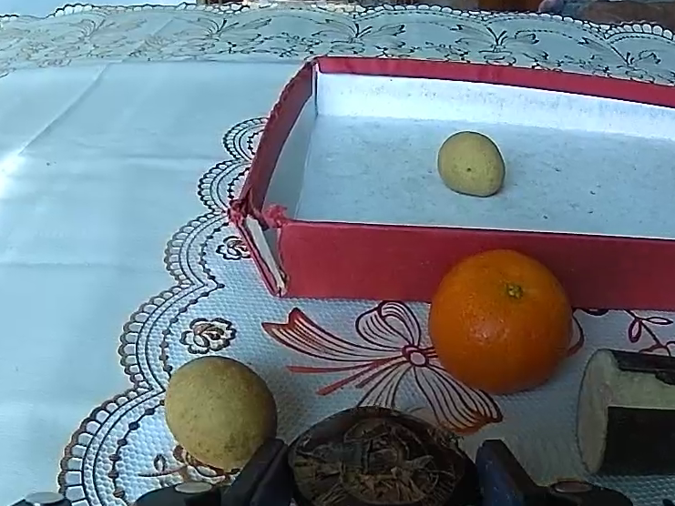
red tray pixel:
(573, 265)
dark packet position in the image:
not in this picture
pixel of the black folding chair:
black folding chair not found
width (the small yellow fruit near (470, 165)) (millimetres):
30
yellow round fruit position in the image:
(219, 412)
